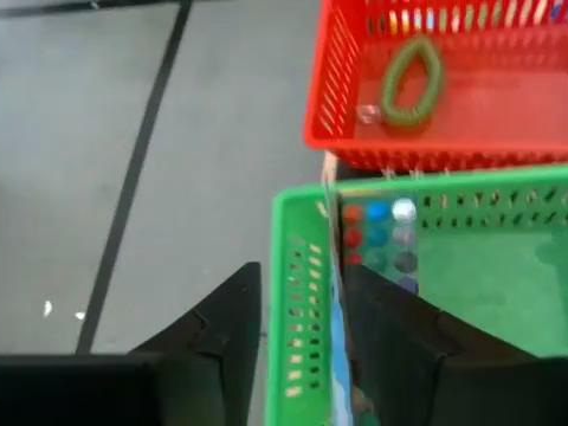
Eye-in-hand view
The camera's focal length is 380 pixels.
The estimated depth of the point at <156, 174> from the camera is 58.7 inches.
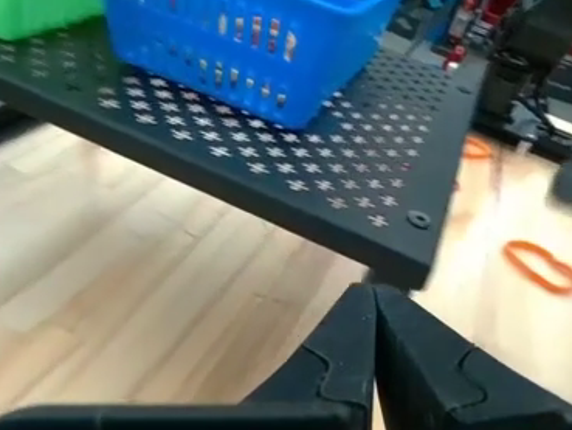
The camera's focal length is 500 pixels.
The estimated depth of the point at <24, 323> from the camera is 10.8 inches.
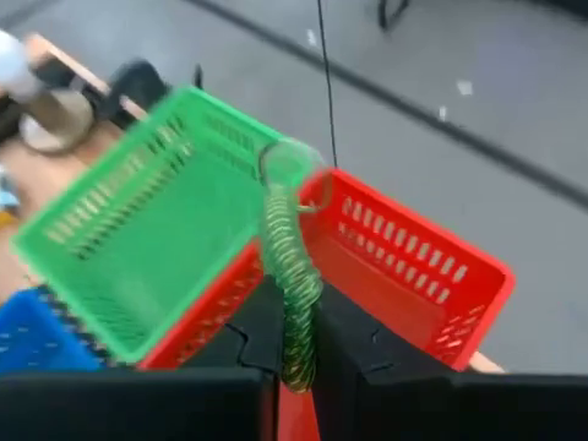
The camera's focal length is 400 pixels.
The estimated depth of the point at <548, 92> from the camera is 63.5 inches.
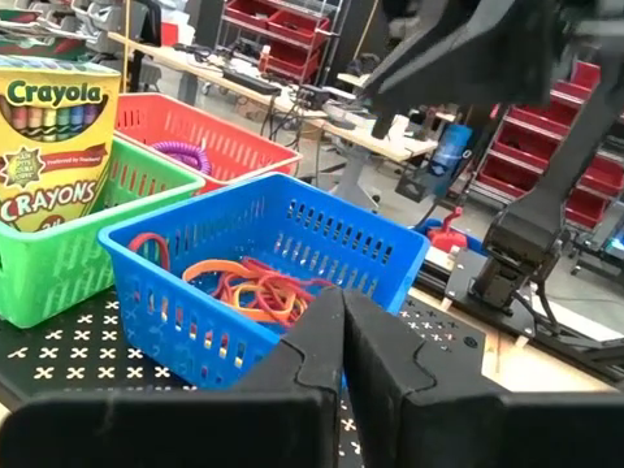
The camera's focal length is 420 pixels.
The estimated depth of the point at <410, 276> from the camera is 8.0 inches.
